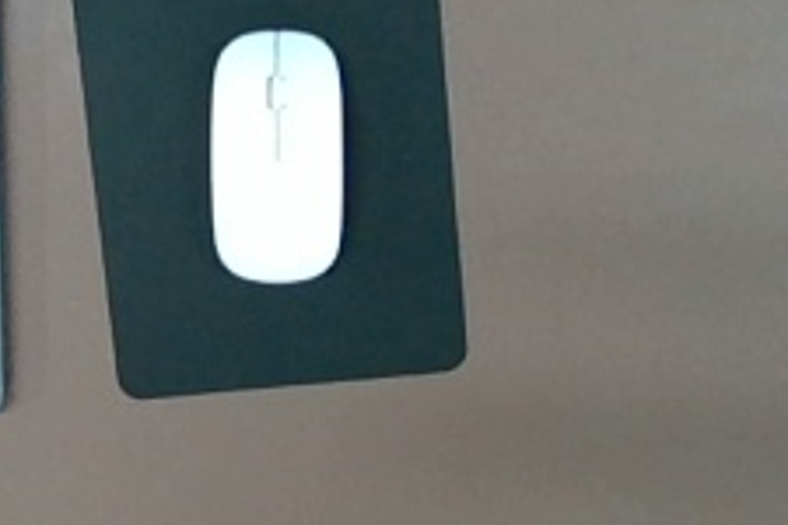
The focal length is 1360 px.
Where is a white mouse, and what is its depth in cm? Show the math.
Position in the image: (278, 85)
Edge pixels: (276, 29), (276, 281)
Apparent size = 281 - 29 = 252 px
Physical size ≈ 11.3 cm
Depth = focal length · physical size / apparent size = 1360 · 11.3 / 252 = 61.0 cm
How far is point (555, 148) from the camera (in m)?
0.618
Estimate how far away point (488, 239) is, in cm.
62.5
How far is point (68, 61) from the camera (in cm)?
61.7
